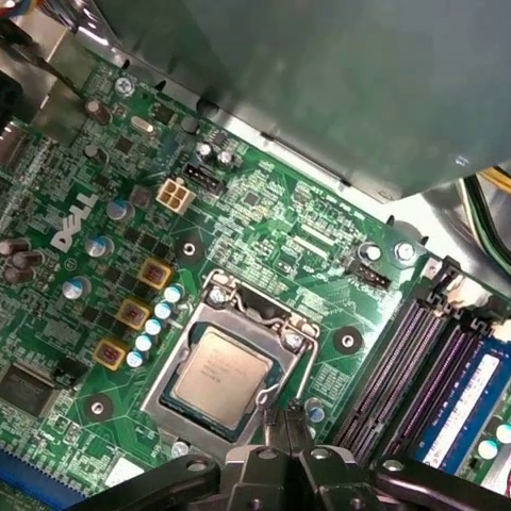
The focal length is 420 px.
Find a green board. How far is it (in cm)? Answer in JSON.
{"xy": [276, 229], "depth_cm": 17.4}
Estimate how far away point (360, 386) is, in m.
0.174
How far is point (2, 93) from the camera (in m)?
0.111
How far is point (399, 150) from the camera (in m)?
0.123
